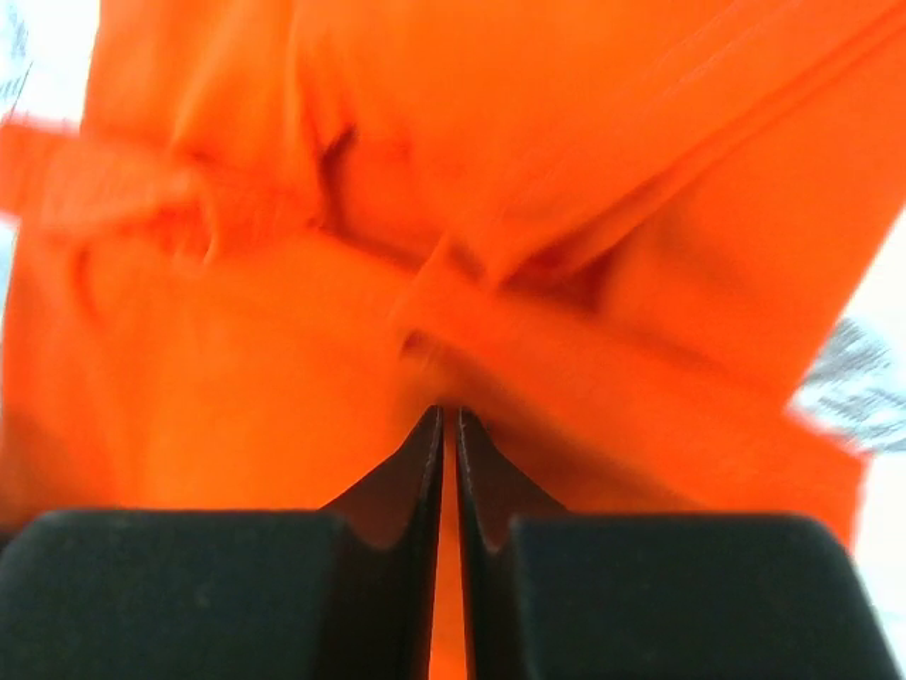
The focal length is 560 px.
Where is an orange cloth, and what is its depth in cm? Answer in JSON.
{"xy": [592, 223], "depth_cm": 12.5}
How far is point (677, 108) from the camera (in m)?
0.120
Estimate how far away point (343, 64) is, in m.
0.138
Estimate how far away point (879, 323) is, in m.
0.125
